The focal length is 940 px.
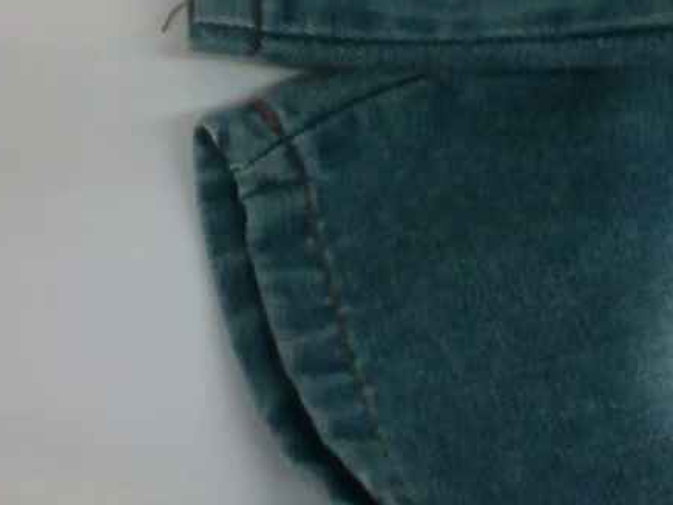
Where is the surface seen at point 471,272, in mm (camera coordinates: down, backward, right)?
(5, -229, 33)

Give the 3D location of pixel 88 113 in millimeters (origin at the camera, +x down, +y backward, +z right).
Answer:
(-34, -235, -61)

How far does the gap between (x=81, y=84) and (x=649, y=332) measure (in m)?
0.153

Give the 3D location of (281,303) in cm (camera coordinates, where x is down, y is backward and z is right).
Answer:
(1.2, -22.8, -1.3)

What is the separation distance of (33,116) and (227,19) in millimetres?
54

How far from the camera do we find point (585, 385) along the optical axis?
0.228 m

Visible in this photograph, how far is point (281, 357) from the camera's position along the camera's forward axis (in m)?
0.228

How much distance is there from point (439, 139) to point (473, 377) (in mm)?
59

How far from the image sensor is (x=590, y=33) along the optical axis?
0.710 feet

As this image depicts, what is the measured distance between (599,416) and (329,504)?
68 millimetres

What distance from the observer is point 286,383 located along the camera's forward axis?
22.8cm

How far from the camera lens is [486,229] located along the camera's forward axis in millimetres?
230

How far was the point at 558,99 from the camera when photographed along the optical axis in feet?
0.775

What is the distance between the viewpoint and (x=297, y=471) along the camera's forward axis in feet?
0.740

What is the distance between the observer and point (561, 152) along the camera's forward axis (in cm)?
23.4

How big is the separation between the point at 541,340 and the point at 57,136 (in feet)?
0.422

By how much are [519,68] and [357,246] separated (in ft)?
0.201

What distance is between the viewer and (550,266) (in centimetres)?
22.9
